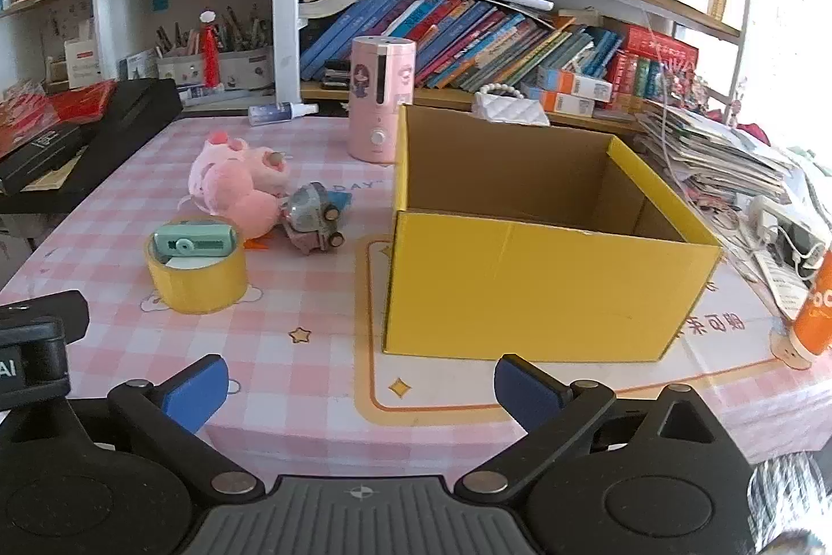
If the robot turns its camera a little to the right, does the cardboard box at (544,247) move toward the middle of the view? yes
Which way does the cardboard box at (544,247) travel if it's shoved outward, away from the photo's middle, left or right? right
